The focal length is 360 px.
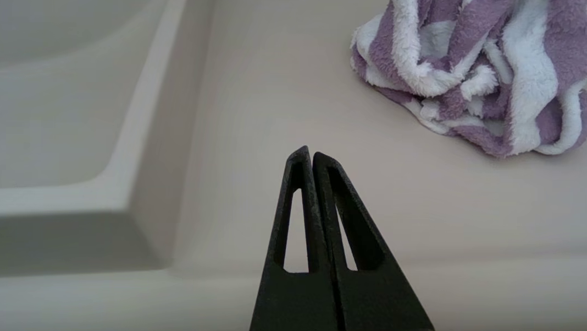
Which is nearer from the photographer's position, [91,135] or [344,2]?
[91,135]

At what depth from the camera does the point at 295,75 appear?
0.971 ft

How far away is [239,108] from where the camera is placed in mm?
274

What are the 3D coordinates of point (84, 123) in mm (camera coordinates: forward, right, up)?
(299, -179, 36)

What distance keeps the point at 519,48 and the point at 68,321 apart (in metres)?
0.29

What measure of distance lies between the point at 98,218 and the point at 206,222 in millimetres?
69

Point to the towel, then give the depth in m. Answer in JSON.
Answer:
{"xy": [485, 64], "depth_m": 0.222}

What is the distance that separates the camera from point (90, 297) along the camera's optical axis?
0.17 meters

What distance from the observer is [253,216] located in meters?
0.21

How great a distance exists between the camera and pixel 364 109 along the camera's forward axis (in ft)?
0.88

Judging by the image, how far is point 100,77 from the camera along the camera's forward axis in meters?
0.34

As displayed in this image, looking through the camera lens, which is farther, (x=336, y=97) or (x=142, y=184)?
(x=336, y=97)

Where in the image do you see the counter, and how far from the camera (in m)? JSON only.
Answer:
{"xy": [276, 114], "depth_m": 0.268}

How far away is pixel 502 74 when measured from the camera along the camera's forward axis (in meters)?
0.21

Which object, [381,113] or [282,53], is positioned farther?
[282,53]

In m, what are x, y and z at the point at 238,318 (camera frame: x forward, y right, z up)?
(0.170, -0.027, -0.075)

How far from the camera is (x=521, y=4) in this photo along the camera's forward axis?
0.707 ft

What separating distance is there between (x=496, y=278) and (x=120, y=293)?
0.627ft

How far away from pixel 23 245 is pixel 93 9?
28.4cm
